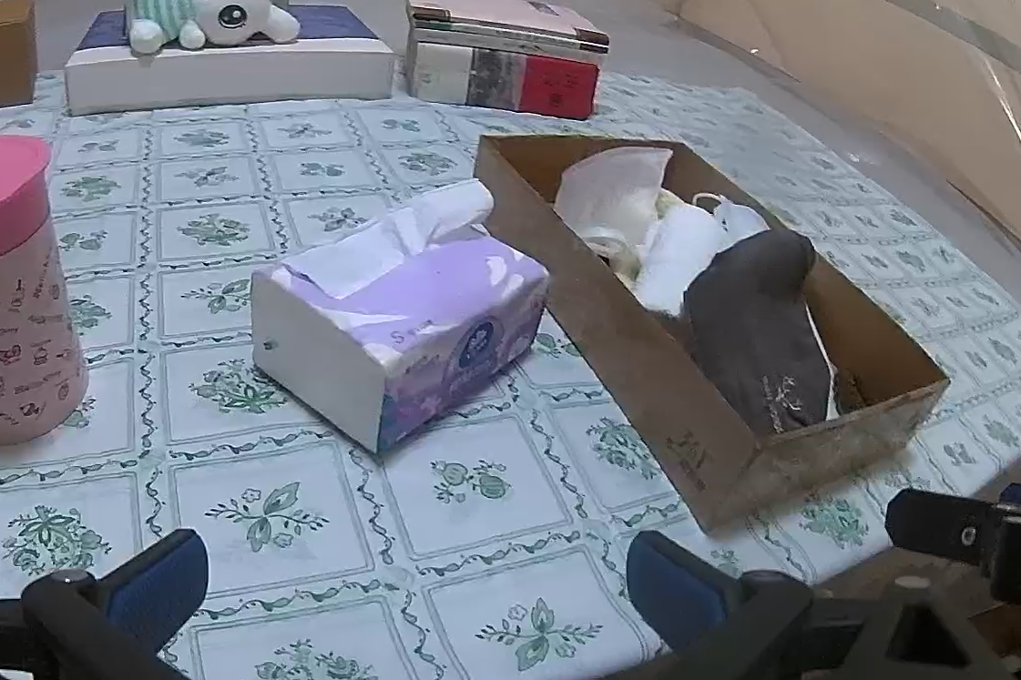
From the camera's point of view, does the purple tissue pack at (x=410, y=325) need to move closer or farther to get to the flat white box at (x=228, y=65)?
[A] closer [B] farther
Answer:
[B]
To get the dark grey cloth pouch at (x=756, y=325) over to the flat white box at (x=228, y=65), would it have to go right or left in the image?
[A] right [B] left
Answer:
[B]
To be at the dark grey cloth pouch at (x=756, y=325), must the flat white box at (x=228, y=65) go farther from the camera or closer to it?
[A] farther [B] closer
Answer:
[B]
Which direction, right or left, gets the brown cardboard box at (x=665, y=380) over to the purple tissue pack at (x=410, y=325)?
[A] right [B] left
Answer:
[B]
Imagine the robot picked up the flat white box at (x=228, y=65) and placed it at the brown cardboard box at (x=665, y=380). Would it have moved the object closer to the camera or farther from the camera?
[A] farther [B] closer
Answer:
[B]
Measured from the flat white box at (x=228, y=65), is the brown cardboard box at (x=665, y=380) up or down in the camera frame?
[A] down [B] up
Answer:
[A]
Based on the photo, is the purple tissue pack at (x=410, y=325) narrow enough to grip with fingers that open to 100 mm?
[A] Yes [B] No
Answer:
[B]
